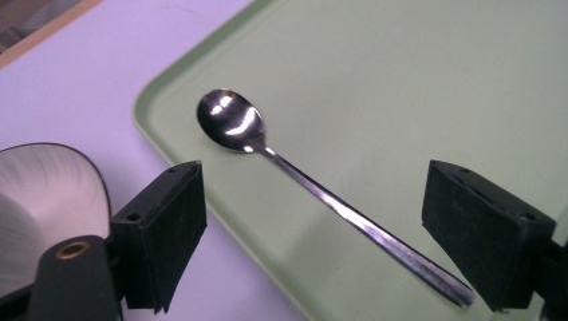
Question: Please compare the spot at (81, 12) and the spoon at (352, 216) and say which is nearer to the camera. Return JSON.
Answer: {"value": "spoon at (352, 216)"}

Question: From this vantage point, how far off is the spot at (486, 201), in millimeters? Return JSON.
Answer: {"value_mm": 70}

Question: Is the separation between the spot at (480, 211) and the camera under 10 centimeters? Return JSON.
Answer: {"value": true}

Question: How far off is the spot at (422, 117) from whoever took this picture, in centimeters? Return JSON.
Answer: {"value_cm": 17.4}

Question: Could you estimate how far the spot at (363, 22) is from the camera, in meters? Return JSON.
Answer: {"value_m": 0.224}

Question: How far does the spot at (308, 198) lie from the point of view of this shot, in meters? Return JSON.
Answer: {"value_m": 0.164}

